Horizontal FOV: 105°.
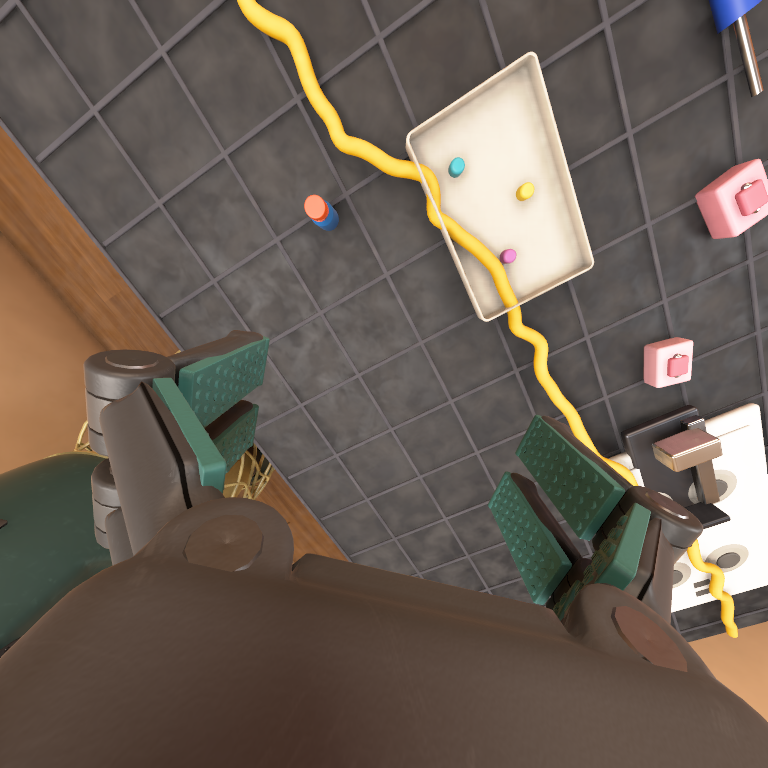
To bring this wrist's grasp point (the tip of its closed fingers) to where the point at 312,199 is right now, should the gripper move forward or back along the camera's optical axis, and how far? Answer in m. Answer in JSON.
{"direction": "forward", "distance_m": 0.160}

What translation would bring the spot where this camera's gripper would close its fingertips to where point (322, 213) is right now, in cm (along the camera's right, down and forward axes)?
(-6.4, -18.9, 16.4)

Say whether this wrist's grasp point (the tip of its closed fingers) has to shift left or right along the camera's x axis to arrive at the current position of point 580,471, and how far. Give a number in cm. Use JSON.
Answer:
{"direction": "right", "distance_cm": 6.0}

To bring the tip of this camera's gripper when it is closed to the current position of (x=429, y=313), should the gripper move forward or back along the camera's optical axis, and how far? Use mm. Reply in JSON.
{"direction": "forward", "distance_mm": 264}

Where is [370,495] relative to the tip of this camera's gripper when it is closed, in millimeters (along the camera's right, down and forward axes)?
(-26, 170, 372)

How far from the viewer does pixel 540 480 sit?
0.110 meters

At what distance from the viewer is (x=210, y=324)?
15.83 inches

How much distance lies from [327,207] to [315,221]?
0.074 ft

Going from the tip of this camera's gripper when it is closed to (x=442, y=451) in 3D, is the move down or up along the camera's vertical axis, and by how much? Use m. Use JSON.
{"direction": "down", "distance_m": 0.088}

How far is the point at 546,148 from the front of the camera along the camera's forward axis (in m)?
0.320

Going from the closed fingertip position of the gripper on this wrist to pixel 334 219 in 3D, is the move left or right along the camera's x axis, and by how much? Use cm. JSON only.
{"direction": "left", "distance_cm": 5.8}

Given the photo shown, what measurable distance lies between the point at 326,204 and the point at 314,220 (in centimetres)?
2.1

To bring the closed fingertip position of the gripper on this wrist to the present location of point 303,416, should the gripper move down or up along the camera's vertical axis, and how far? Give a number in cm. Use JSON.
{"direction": "down", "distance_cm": 3.0}

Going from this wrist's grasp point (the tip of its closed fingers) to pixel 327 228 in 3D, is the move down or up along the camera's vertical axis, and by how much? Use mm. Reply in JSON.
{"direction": "up", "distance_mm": 200}

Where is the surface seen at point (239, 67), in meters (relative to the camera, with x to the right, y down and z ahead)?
(-0.151, -0.332, 0.307)

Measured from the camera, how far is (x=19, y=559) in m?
0.369

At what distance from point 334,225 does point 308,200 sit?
0.191 ft

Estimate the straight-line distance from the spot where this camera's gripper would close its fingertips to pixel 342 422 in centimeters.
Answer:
33.3

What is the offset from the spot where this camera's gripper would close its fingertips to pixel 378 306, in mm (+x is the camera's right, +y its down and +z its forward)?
(-10, -123, 262)

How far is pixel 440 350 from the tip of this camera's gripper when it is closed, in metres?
0.299
